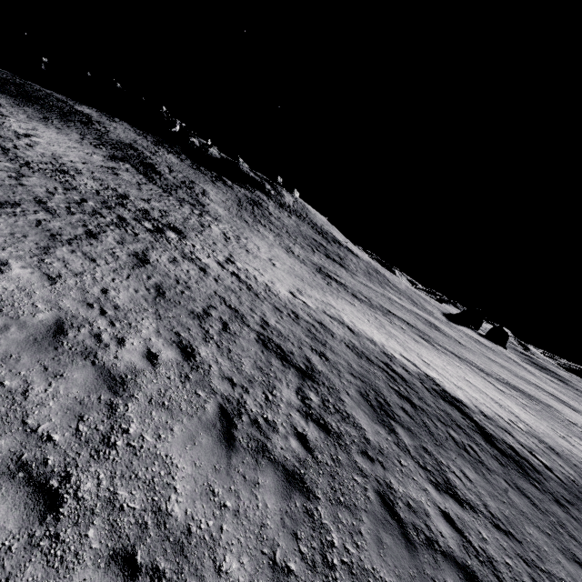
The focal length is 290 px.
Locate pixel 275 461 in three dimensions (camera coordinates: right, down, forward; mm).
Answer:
(-311, 3534, 6031)

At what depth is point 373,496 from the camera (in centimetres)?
652

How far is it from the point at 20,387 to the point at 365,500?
22.6 feet

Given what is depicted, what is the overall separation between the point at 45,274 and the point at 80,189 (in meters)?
12.6

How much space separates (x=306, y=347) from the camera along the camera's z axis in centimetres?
1184

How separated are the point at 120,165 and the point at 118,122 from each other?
106ft

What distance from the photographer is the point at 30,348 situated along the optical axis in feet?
17.9

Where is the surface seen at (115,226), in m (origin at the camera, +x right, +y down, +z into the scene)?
(-8.46, -3.08, 13.98)

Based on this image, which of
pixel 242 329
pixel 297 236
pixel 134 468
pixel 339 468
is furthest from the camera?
pixel 297 236

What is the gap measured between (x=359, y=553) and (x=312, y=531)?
975 millimetres

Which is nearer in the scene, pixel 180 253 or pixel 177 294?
pixel 177 294

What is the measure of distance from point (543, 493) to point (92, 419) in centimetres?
1473

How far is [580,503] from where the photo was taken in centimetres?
1127

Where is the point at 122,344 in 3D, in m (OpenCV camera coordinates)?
(-3.94, 1.24, 6.80)

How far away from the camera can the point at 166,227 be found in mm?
18938

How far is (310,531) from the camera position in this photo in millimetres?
5129

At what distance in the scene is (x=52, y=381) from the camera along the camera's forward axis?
16.8ft

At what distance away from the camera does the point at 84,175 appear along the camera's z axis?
70.2 ft

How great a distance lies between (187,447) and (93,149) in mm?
37839

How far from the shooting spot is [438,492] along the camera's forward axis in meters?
7.84

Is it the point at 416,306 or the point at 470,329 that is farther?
the point at 470,329

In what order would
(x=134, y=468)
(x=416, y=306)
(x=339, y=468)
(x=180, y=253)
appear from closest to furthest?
(x=134, y=468), (x=339, y=468), (x=180, y=253), (x=416, y=306)

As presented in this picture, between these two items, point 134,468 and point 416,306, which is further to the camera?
point 416,306
